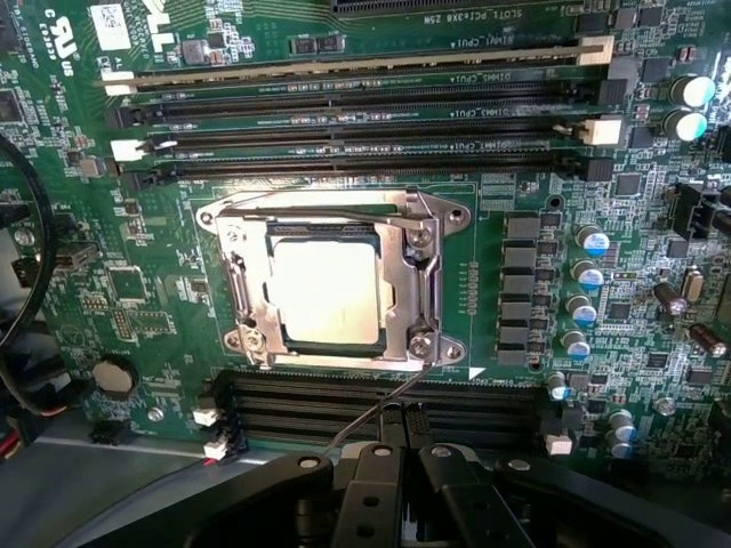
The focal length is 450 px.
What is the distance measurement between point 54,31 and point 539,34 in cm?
16.0

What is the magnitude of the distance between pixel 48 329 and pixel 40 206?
0.102m

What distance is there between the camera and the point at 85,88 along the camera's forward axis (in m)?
0.159

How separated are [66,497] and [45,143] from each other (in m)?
0.156

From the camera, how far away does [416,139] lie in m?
0.146

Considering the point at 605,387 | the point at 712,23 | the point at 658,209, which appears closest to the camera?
the point at 712,23

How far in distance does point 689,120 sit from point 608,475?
0.486 ft

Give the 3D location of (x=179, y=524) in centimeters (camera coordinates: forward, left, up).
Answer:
(7.6, 3.2, -4.2)

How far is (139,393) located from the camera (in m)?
0.222

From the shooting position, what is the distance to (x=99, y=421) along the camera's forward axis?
236mm

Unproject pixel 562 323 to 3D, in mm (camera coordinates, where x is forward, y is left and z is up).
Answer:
(166, -73, -17)

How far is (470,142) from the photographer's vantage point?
0.144 meters

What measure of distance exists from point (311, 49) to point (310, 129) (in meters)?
0.024

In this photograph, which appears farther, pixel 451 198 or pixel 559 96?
pixel 451 198

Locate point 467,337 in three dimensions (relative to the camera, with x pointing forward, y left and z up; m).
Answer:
(0.176, -0.040, -0.023)

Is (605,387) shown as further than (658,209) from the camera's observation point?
Yes

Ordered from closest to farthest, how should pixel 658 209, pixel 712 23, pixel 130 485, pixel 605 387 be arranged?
pixel 712 23 → pixel 658 209 → pixel 605 387 → pixel 130 485

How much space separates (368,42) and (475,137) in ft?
0.145

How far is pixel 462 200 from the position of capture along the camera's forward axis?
0.502 ft

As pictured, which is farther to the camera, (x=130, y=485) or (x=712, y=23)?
(x=130, y=485)

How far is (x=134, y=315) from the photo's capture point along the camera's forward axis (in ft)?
0.659

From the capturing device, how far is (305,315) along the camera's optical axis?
17.5 cm

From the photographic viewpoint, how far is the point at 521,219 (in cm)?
14.7
